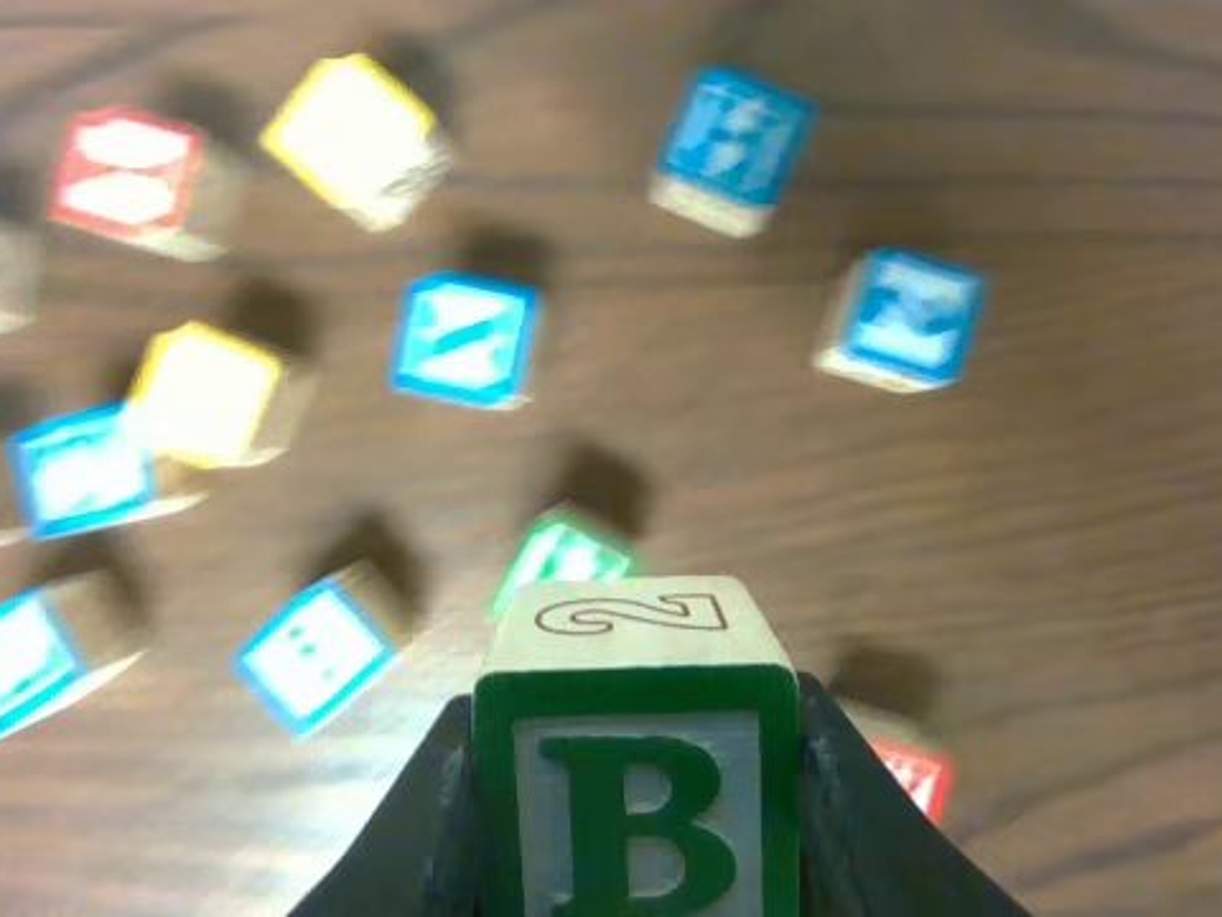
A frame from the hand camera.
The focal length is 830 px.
Question: Suppose this photo were printed on window glass so it reads correctly from indoors. Seen from outdoors, is the blue-faced cube seen at (467,334) to the right or left of the yellow cube seen at (222,393)?
Answer: Left

Question: To move the yellow cube seen at (222,393) onto the spot of the blue-faced cube seen at (467,334) by the shortest path, which way does it go in the image, right or left?
Answer: Right

